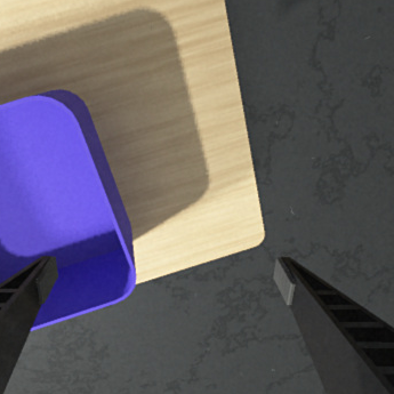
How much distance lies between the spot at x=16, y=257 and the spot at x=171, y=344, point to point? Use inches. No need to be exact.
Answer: 7 in
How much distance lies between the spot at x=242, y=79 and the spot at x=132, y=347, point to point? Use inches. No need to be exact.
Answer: 10 in
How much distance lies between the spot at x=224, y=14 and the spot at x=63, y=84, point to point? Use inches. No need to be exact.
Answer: 5 in
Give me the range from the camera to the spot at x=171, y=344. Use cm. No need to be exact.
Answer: 32 cm
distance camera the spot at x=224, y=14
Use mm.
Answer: 233 mm
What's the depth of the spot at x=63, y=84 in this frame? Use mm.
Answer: 224 mm
